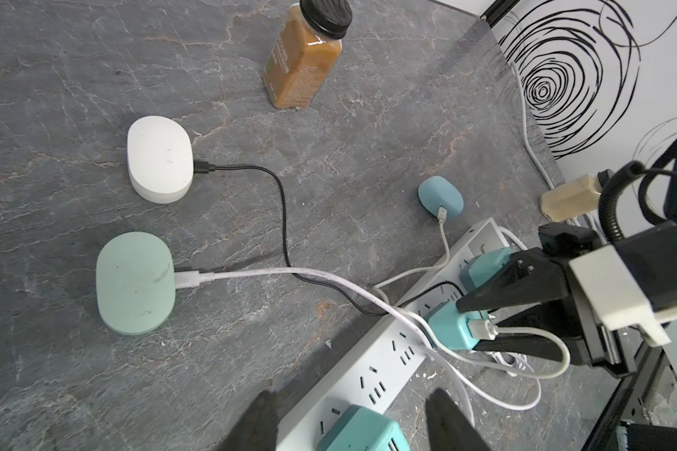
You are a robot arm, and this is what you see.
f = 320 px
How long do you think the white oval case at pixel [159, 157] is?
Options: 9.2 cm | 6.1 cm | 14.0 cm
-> 6.1 cm
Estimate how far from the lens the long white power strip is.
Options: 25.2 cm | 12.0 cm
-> 25.2 cm
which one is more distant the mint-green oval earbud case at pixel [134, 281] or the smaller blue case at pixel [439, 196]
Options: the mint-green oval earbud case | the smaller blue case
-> the smaller blue case
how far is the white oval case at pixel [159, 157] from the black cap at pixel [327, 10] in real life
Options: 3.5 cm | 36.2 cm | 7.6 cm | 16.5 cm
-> 16.5 cm
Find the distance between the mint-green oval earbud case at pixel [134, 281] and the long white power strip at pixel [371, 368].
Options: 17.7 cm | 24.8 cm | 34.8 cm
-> 17.7 cm
